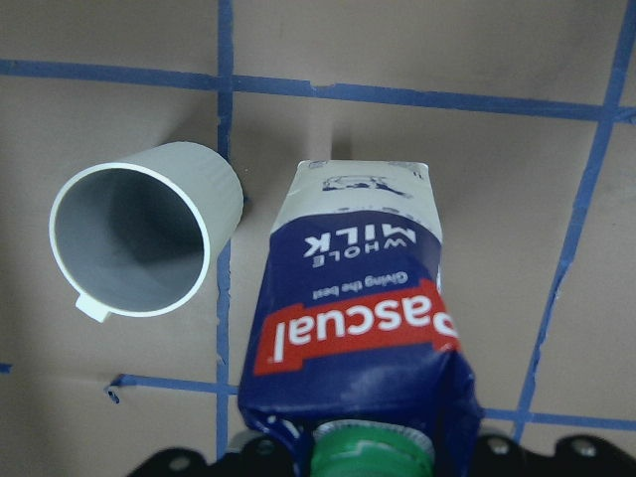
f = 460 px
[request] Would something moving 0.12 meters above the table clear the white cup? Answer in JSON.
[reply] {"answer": true}
